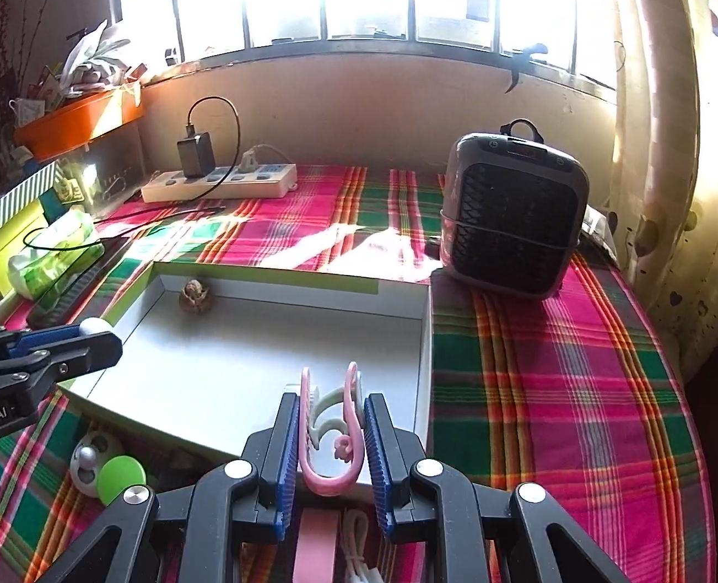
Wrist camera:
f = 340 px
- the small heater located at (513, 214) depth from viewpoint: 23 cm
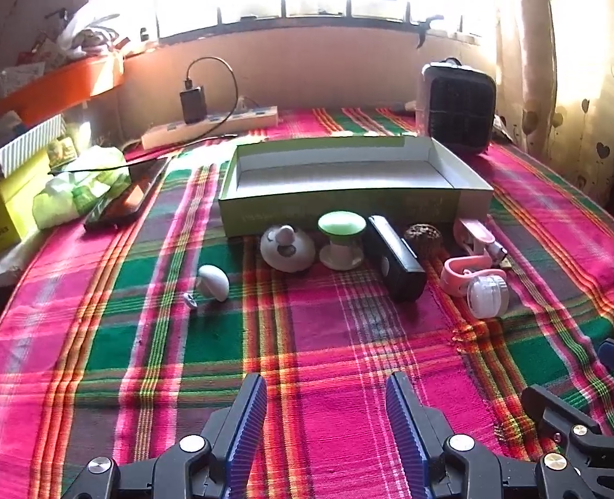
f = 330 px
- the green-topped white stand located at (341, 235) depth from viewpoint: 21 cm
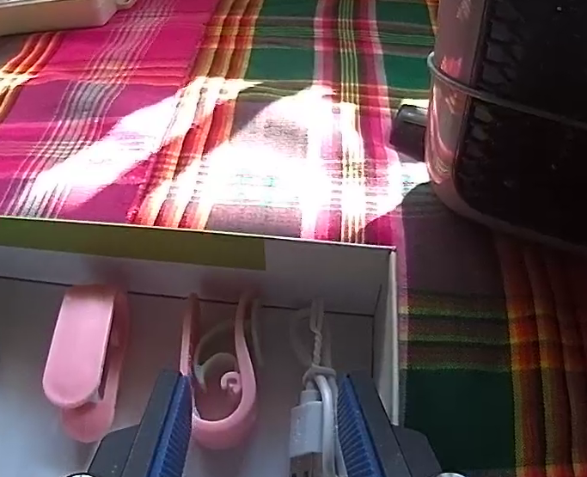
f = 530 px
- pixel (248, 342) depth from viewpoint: 15 cm
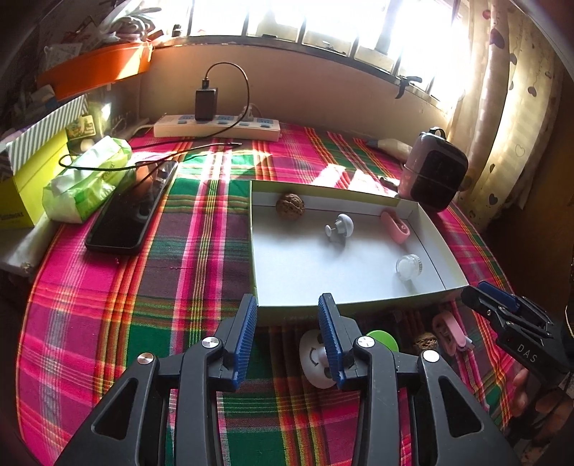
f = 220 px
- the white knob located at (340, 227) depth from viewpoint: 23 cm
